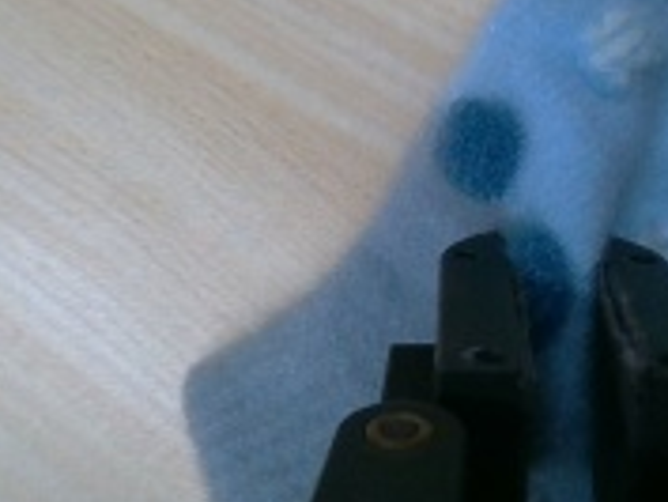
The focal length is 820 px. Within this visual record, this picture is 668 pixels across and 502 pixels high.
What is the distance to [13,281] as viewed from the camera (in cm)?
14.5

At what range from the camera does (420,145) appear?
127 millimetres

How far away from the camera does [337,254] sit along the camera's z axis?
0.130 metres

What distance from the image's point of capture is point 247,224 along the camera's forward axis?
0.441 feet

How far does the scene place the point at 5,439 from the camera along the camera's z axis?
144 millimetres

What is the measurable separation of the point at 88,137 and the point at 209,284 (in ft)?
0.105

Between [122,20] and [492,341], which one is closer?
[492,341]

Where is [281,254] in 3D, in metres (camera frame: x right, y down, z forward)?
(-0.008, 0.001, 0.133)

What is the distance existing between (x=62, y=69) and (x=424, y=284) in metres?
0.081

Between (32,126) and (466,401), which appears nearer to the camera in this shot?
(466,401)

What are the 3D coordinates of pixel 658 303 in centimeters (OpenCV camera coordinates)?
(3.0, 0.5, 7.3)

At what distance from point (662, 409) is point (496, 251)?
29 mm

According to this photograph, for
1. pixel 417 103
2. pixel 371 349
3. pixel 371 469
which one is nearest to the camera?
pixel 371 469

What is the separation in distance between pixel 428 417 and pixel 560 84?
0.040m

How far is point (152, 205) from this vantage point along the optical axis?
0.139m

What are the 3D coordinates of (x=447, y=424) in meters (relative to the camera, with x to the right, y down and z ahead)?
(0.009, 0.014, 0.065)

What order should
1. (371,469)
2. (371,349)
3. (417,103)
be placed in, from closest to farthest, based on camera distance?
1. (371,469)
2. (371,349)
3. (417,103)

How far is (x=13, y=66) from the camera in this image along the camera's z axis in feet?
0.480

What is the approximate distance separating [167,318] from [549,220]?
7.3 centimetres

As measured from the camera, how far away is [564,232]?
0.083m

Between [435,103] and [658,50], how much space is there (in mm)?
44

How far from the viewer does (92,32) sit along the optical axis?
0.469 ft

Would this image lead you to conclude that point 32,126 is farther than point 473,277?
Yes
